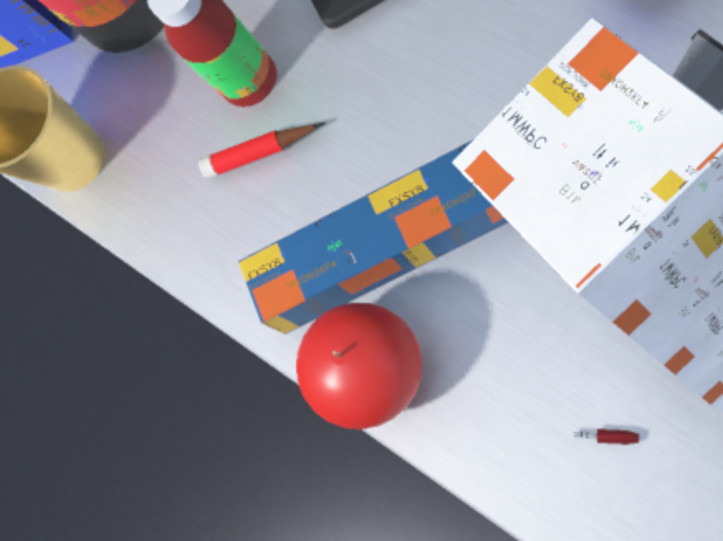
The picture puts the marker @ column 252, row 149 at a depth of 0.633 m.
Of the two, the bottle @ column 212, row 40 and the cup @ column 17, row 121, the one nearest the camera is the bottle.
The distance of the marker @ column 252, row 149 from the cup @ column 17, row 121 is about 0.183 m.
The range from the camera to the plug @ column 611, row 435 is 0.514 m.
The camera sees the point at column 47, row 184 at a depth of 0.663 m.
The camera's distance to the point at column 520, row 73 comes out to 0.601 m.
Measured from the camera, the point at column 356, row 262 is 0.558 m away.
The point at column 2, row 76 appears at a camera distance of 0.640 m.
